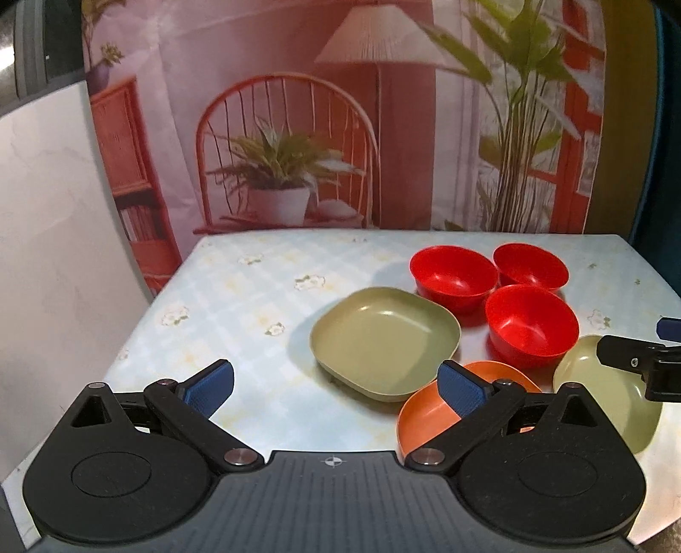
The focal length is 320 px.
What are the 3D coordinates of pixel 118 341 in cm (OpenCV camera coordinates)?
(-76.8, 20.2, 93.0)

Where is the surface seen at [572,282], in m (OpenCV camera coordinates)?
(0.374, -0.002, 0.412)

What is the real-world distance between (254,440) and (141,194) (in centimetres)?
70.6

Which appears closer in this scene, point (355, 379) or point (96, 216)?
point (355, 379)

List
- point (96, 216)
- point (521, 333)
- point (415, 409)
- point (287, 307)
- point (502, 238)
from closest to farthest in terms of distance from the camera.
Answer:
point (415, 409), point (521, 333), point (287, 307), point (502, 238), point (96, 216)

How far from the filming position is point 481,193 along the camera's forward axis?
1.943 feet

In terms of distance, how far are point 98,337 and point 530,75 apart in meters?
1.371

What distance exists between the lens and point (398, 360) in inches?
12.94

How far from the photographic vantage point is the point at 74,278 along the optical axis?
0.749 metres

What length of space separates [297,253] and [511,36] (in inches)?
22.45

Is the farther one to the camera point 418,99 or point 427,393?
point 418,99

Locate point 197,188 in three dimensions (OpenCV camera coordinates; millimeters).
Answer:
(-322, -220, 672)

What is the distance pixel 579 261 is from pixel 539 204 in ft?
0.541

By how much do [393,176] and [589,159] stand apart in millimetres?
441

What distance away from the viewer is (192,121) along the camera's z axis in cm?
57.0

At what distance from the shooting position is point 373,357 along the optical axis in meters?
0.336

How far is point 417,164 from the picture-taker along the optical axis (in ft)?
1.907

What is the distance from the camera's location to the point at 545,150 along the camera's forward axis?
1.634ft

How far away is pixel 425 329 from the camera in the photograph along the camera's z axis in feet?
1.175

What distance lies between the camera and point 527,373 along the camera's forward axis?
11.38 inches

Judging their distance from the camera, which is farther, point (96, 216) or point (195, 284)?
point (96, 216)

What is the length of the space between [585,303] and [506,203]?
294 millimetres

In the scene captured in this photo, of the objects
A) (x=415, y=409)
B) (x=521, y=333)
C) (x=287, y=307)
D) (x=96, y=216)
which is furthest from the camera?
(x=96, y=216)
